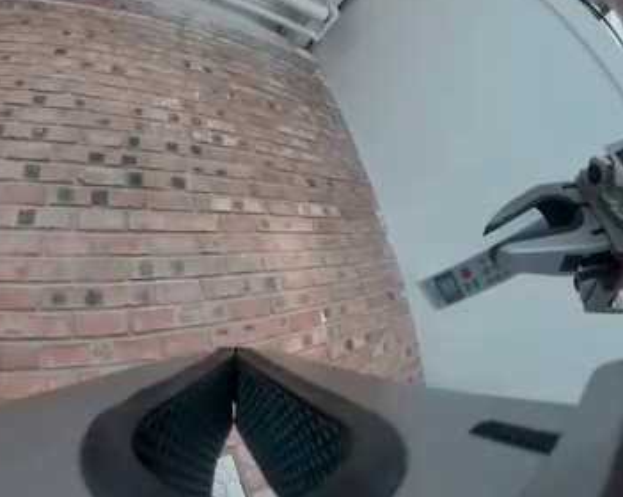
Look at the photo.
* **the brick wall @ (70, 189) vs point (183, 0) farther:** point (183, 0)
* **point (247, 151) or the remote control farther away:** point (247, 151)
